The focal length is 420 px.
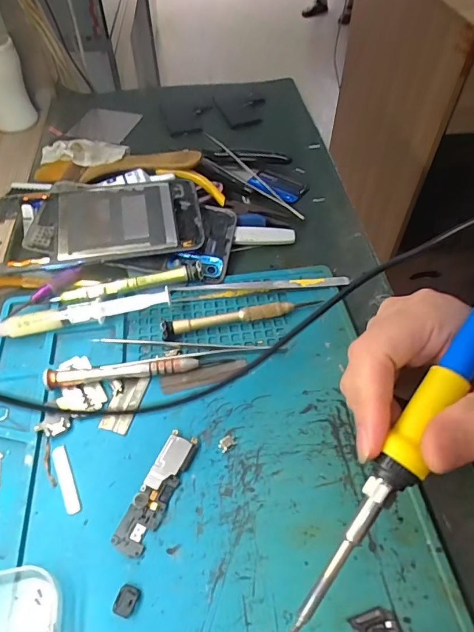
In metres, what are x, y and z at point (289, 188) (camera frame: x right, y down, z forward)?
(0.050, -0.121, 0.395)

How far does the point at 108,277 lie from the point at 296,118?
290mm

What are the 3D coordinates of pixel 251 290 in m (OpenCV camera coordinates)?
(0.011, -0.019, 0.310)

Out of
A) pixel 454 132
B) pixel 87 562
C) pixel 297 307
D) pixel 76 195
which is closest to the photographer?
pixel 87 562

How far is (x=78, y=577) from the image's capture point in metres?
0.202

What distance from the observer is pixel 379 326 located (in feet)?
0.624

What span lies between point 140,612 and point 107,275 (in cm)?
22.0

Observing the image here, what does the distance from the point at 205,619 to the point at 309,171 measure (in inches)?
14.22

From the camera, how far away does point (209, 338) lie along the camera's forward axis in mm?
290

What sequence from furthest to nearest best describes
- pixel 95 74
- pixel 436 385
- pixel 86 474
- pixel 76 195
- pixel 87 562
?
1. pixel 95 74
2. pixel 76 195
3. pixel 86 474
4. pixel 87 562
5. pixel 436 385

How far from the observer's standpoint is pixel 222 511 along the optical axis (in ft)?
0.725

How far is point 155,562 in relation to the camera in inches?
8.13

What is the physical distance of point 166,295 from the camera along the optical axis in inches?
11.46

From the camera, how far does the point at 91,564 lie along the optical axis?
0.205m

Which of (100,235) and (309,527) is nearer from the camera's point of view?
(309,527)

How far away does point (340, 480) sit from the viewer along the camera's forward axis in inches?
9.04

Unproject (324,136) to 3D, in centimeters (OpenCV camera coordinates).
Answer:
(33.5, -68.5, 159.0)

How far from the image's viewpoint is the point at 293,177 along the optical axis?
40.6 centimetres

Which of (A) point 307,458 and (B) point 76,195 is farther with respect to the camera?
(B) point 76,195

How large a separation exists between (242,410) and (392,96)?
3.047ft

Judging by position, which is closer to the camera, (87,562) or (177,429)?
(87,562)

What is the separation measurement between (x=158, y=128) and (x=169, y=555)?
439mm
